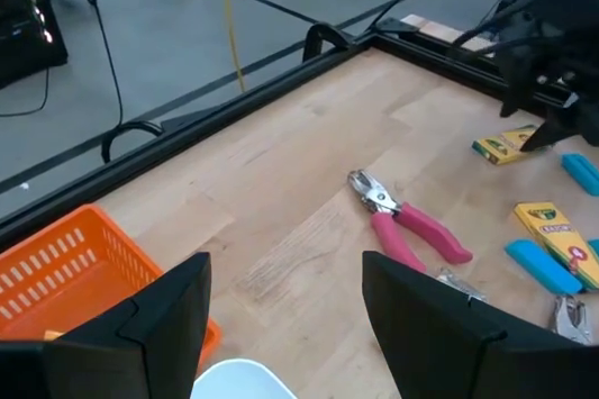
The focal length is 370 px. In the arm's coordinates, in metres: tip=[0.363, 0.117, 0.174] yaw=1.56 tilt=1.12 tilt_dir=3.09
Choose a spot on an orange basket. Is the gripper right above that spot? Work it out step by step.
Orange basket: pixel (56, 270)
Going straight down, the gripper lands at: (255, 378)
Offset right in the picture ≈ -0.149 m
Offset up in the picture ≈ 0.094 m
Picture right, in the arm's axes = (cos(yaw), sin(yaw)) = (cos(1.56), sin(1.56)) = (0.011, 1.000)
Picture up, in the arm's axes = (-sin(yaw), cos(yaw)) = (-1.000, 0.011)
Move = offset right * picture right + offset up * picture up = -0.149 * (0.011, 1.000) + 0.094 * (-1.000, 0.011) = (-0.096, -0.148) m
New position = tip + move = (0.363, 0.117) + (-0.096, -0.148) = (0.267, -0.031) m
Distance to move = sqrt((-0.096)^2 + (-0.148)^2) = 0.176 m
Lined up (within 0.02 m)? 0.176 >= 0.02, so no
